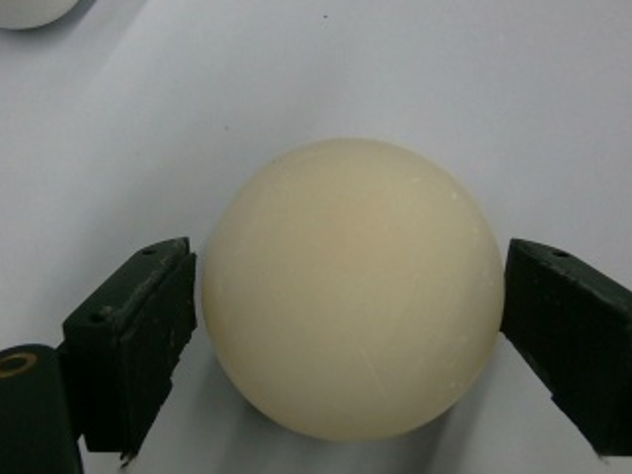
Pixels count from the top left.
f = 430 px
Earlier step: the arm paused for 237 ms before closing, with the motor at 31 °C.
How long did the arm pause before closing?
237 ms
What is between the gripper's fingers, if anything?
A smooth, round, cream-coloured object
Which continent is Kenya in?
Kenya is in Africa.
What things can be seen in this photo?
A round cream object, dark gripper fingers, a pale surface
delta depth the point at <149, 237> vs the point at pixel <350, 287> in metres?
roughly 0.055 m
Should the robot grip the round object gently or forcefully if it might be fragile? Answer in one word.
Gently
